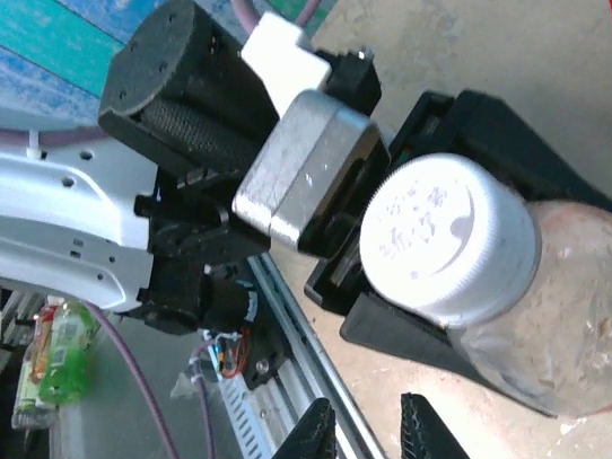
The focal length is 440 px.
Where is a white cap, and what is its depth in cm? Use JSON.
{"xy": [447, 243], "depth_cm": 7.9}
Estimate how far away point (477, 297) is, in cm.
8.4
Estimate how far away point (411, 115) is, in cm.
18.2
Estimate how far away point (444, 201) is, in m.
0.081
